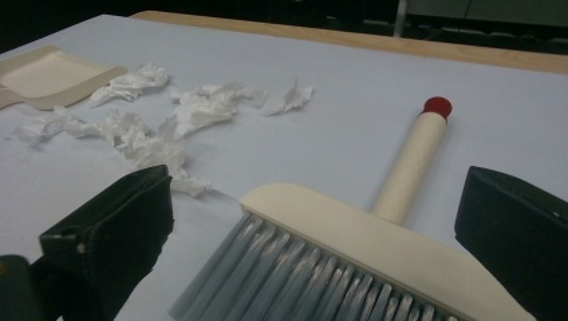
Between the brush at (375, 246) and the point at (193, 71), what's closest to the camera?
The brush at (375, 246)
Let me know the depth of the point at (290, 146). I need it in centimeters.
Roughly 24.4 centimeters
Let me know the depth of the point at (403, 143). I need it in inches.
Roughly 9.3 inches
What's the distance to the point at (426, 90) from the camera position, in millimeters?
Roughly 291 millimeters
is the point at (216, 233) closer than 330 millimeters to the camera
Yes
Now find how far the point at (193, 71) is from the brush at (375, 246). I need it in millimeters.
Roughly 305 millimeters
